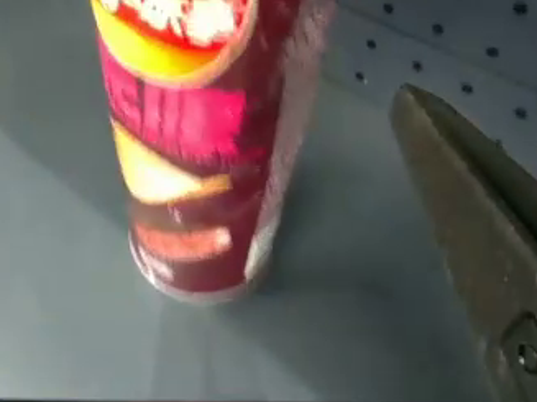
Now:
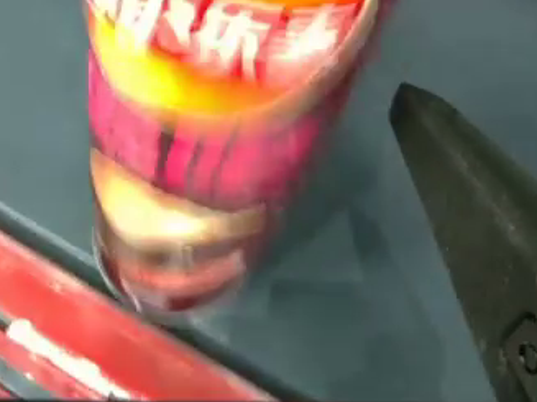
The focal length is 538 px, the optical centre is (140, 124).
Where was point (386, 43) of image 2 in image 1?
[333, 250]
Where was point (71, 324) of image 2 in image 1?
out of view
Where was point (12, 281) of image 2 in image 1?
out of view
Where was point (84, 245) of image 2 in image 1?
out of view
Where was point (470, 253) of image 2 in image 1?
on the gripper
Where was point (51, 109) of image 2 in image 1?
out of view
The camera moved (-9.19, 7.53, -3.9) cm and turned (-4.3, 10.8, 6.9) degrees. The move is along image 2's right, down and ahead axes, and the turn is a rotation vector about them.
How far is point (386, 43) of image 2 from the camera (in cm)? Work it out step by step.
In image 1: (333, 250)
Lens distortion: small
Without the rotation = (333, 250) rotated by (4.3, -10.8, -6.9) degrees = (233, 186)
Disparity in x = 233 - 386 = -153 px
Pixels from centre = 233 - 140 = 93 px
Depth = (focal length · move right - pixels from centre · move ahead) / disparity = (538 · (-9.19) - 93 · (-3.9)) / (-153) = (-4944.22 - (-362.7)) / (-153) = -4581.52 / (-153) = 29.9 cm
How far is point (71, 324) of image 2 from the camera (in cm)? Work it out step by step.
In image 1: out of view, so can't triangulate
Depth ≈ 21.3 cm
